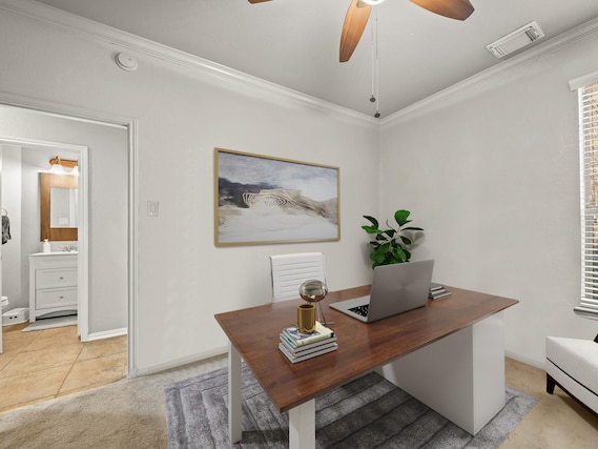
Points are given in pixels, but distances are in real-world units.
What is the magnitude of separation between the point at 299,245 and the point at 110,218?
2.16m

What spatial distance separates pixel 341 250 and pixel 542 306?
1923mm

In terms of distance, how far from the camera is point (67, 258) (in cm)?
356

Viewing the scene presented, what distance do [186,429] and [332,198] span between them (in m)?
2.49

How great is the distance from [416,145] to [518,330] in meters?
2.15

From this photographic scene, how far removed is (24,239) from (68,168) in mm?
1076

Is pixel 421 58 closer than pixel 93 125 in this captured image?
Yes

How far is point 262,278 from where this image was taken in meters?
2.72

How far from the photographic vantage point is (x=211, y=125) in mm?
2465

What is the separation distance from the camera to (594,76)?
185 centimetres

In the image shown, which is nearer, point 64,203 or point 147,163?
point 147,163

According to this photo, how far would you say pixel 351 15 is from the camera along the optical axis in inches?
56.5

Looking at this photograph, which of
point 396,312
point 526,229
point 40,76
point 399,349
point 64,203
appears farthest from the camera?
point 64,203

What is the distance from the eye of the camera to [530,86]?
219 cm

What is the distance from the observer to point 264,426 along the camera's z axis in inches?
61.7

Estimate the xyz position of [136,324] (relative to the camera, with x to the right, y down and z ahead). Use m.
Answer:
(-1.28, 0.79, 2.12)

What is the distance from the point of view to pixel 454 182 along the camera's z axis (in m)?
2.77

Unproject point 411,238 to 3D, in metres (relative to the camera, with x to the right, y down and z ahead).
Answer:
(1.40, 0.17, 3.24)

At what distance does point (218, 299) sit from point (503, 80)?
10.8 ft

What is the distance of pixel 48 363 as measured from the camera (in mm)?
2386

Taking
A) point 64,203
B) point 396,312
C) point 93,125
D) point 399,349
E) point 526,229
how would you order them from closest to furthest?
1. point 399,349
2. point 396,312
3. point 526,229
4. point 93,125
5. point 64,203

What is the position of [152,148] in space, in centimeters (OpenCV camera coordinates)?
(-120, -62, 220)

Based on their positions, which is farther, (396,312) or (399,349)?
(396,312)
